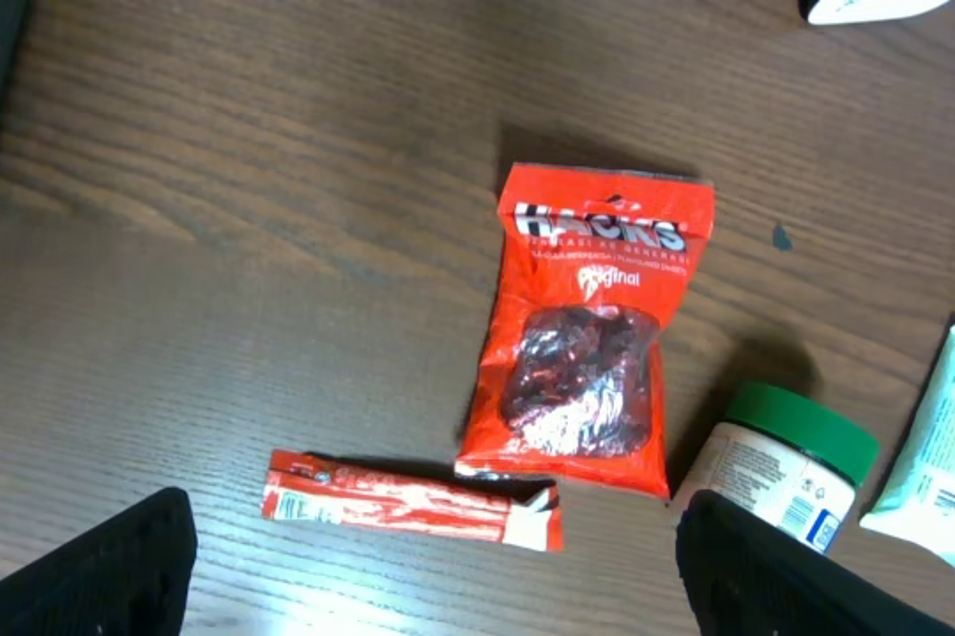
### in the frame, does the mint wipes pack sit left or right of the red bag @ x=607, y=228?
Right.

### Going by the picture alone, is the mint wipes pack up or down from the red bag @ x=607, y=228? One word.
Down.

